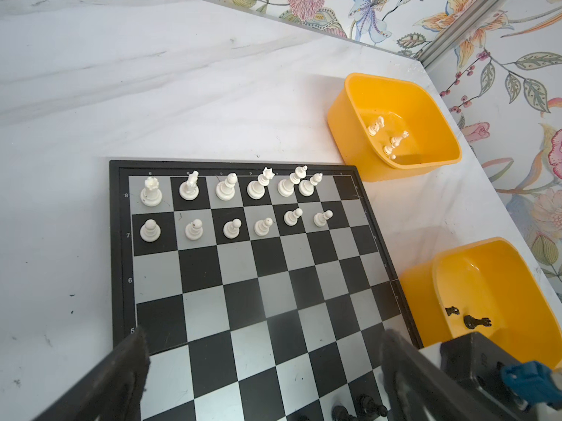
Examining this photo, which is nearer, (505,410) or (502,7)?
(505,410)

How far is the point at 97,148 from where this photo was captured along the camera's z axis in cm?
23.6

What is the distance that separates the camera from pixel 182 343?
7.75 inches

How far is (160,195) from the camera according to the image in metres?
0.22

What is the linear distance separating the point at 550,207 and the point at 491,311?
37.0cm

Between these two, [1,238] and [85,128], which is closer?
[1,238]

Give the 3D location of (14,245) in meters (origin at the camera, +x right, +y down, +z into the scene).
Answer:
(-0.210, 0.026, 0.183)

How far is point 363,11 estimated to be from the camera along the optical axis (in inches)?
23.10

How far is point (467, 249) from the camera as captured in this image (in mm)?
352

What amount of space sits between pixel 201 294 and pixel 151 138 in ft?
0.56

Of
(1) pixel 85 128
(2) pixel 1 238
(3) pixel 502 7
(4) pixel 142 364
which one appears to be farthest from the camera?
(3) pixel 502 7

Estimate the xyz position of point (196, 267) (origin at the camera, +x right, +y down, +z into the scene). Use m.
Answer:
(-0.077, 0.048, 0.222)

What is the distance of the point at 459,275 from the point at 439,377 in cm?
43.9

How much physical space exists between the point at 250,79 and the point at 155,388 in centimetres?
37.2

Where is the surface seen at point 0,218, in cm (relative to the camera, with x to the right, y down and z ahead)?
(-22.4, 0.6, 18.3)

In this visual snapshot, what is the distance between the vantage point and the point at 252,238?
0.847ft

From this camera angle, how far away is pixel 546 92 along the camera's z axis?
1.964 ft

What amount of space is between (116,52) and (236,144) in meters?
0.18

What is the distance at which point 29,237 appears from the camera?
18.8cm

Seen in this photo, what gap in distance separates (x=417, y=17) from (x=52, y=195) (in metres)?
0.84

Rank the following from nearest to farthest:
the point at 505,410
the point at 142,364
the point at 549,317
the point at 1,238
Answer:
the point at 142,364 < the point at 505,410 < the point at 1,238 < the point at 549,317

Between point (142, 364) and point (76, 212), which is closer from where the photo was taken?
point (142, 364)

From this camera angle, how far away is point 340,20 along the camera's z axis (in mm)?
586
